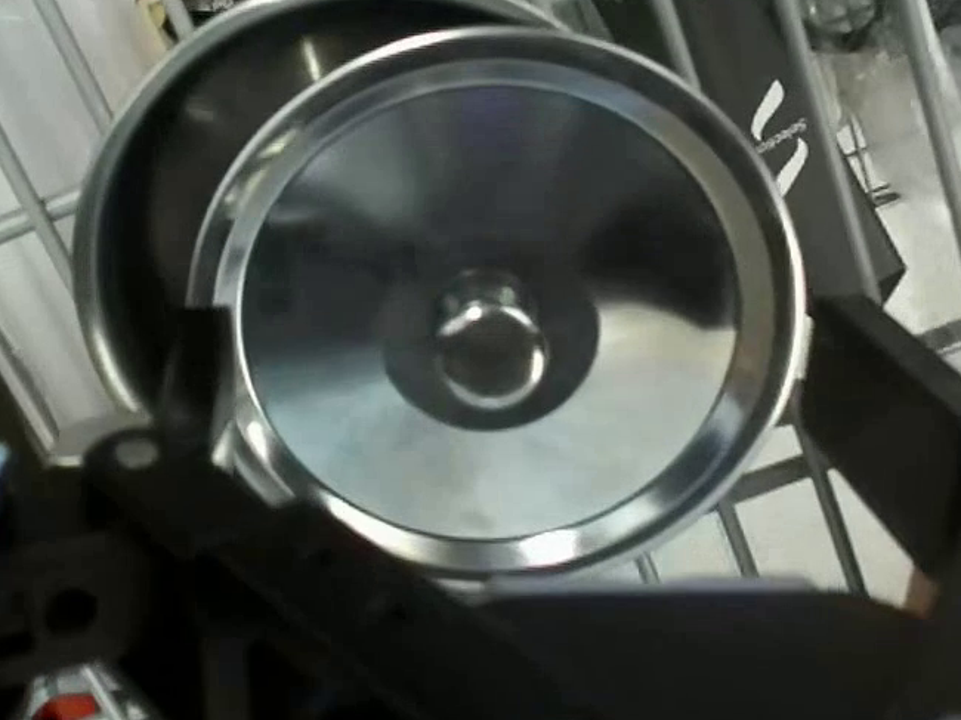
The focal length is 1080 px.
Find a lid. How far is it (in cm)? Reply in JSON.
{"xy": [479, 215], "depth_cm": 16.1}
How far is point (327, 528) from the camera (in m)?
0.10
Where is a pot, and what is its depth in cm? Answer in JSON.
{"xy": [145, 198], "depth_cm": 18.9}
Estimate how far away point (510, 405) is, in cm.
16.6
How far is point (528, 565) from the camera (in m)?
0.17
